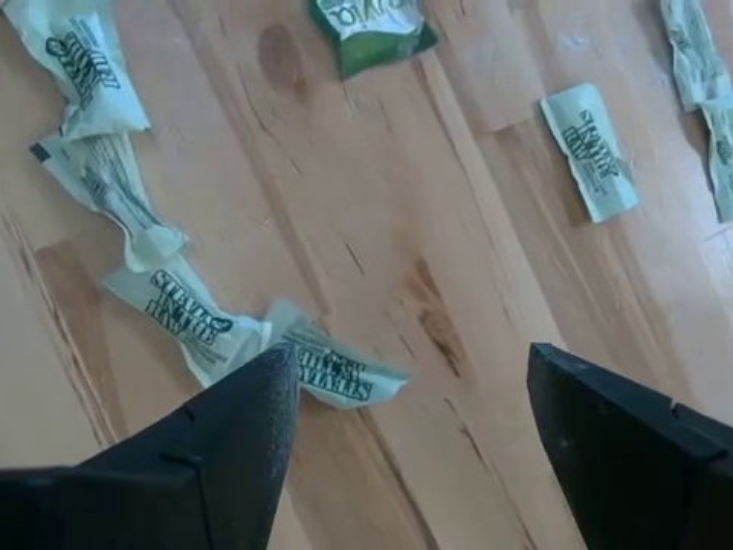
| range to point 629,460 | 0.07 m |
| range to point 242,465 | 0.07 m |
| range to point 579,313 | 0.22 m |
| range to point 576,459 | 0.09 m |
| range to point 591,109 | 0.23 m |
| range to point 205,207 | 0.19 m |
